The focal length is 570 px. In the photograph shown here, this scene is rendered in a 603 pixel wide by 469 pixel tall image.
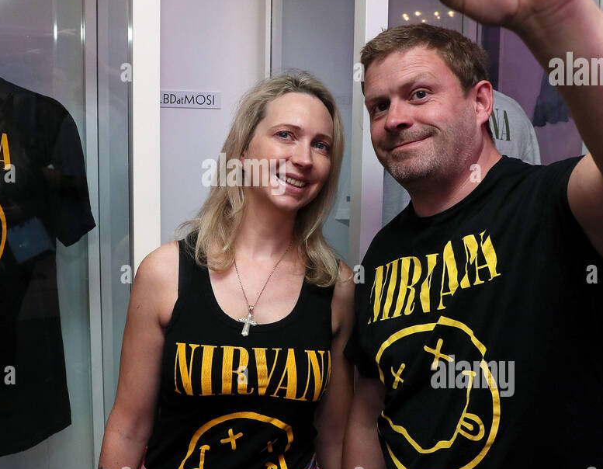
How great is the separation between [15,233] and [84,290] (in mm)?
240

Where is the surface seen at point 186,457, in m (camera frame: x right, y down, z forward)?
(-0.23, 0.45, 1.15)

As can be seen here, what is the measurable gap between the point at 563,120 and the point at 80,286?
1388mm

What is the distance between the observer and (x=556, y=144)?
167 centimetres

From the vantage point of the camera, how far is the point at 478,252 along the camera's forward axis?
41.0 inches

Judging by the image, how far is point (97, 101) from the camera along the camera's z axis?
1.34 metres

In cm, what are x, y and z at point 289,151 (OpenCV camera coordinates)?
(-3, -18, 122)

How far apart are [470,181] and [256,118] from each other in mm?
482

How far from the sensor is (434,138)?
1074mm

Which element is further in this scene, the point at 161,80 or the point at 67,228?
the point at 161,80

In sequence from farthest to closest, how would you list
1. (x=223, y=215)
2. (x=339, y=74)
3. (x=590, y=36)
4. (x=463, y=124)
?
(x=339, y=74), (x=223, y=215), (x=463, y=124), (x=590, y=36)

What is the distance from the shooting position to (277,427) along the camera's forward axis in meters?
1.16

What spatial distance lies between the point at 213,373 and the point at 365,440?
14.5 inches

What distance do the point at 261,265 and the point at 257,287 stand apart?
2.4 inches

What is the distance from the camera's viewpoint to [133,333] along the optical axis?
3.96 ft

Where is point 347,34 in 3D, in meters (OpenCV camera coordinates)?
(0.12, -0.55, 1.57)

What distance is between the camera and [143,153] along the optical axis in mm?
1272

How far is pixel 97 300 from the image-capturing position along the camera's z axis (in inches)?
57.5

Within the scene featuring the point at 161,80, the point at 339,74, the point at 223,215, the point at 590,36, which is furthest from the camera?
the point at 161,80

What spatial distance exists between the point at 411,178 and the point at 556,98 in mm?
775

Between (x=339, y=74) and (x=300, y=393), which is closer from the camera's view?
(x=300, y=393)

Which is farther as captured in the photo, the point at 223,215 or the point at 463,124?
the point at 223,215

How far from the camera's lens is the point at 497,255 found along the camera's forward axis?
102 cm
